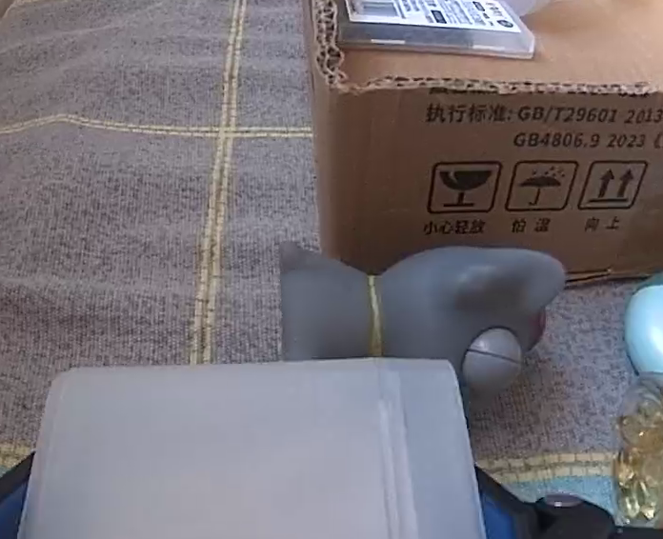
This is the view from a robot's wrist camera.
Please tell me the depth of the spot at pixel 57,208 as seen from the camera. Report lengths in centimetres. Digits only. 24.4
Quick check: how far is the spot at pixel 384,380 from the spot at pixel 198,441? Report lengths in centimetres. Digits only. 3.4
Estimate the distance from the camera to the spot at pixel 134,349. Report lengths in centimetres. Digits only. 21.2
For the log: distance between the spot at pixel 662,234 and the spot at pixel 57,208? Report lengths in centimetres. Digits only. 21.2
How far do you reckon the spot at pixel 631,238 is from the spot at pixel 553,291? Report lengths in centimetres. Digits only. 6.4
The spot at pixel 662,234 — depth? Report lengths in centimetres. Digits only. 22.1
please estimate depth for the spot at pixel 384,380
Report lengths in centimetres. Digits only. 12.3
